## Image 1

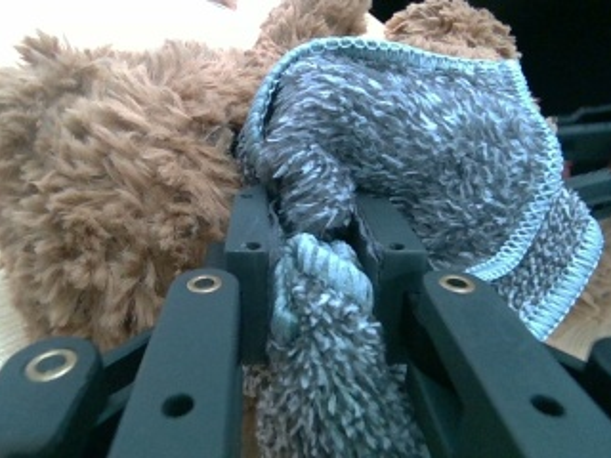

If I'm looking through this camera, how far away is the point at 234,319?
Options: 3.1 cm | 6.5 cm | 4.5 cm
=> 6.5 cm
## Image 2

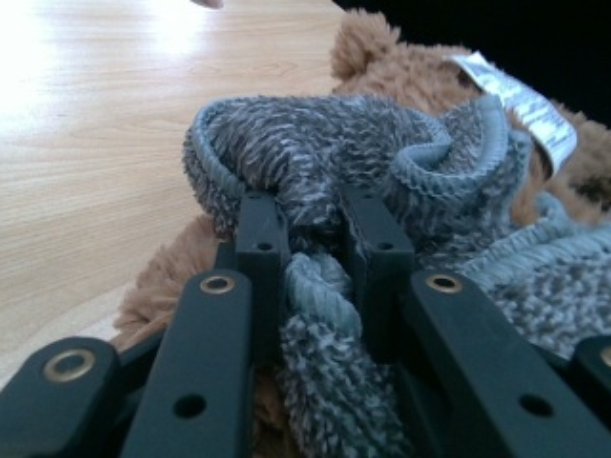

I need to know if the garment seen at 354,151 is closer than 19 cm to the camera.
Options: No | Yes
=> Yes
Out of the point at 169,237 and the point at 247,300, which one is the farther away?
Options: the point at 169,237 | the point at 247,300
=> the point at 169,237
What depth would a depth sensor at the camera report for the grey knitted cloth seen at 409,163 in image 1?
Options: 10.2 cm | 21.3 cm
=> 10.2 cm
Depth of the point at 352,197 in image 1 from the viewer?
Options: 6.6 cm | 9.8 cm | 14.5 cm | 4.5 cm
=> 9.8 cm
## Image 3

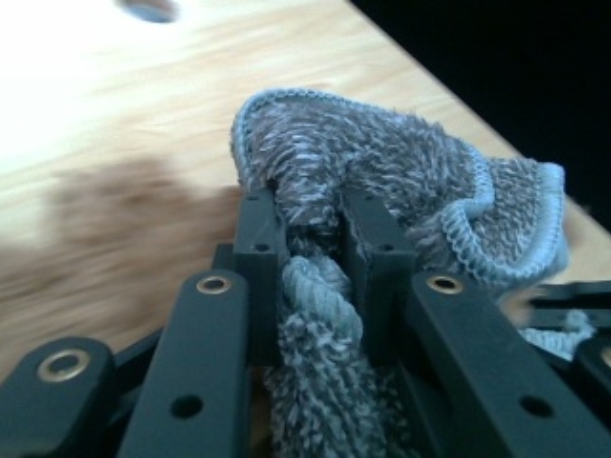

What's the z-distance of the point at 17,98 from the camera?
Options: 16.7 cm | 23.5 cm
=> 23.5 cm
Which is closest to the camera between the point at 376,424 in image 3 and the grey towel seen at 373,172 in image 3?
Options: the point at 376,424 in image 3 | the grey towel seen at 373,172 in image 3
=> the point at 376,424 in image 3
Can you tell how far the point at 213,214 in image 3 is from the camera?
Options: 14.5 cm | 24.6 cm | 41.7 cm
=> 24.6 cm
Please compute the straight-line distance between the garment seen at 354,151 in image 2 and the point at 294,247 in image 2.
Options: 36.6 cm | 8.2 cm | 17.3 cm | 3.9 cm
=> 3.9 cm
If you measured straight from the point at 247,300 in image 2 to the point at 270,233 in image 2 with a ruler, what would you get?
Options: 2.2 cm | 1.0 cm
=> 2.2 cm
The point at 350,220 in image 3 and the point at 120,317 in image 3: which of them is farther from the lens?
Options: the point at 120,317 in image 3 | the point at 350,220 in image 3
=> the point at 120,317 in image 3
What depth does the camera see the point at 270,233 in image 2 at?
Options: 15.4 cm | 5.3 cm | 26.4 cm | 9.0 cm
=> 9.0 cm
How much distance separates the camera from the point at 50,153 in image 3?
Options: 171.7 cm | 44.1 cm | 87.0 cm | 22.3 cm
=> 22.3 cm
